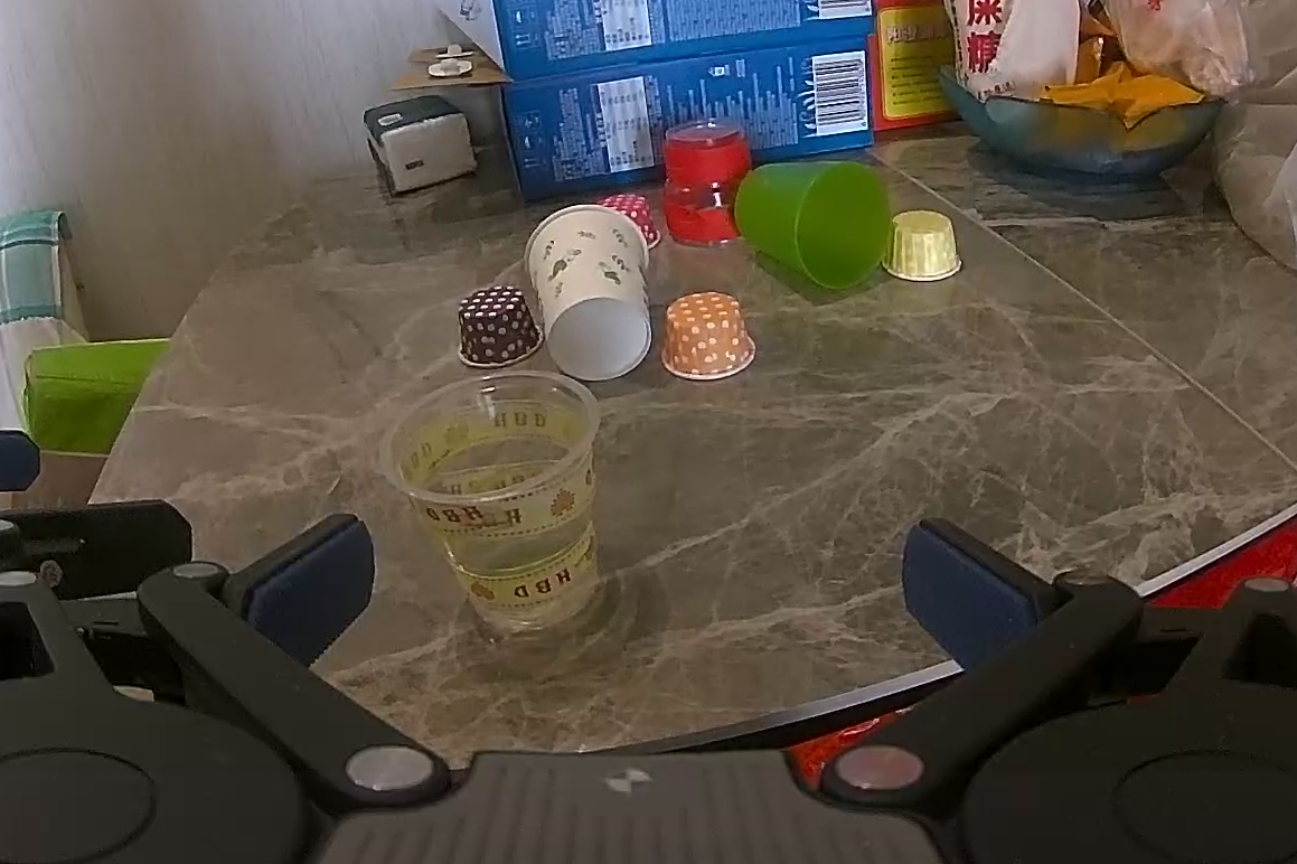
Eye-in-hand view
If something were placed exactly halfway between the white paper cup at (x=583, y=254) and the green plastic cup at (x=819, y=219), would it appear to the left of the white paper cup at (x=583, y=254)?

no

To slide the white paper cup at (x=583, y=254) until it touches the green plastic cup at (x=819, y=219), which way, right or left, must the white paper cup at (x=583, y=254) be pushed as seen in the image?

right

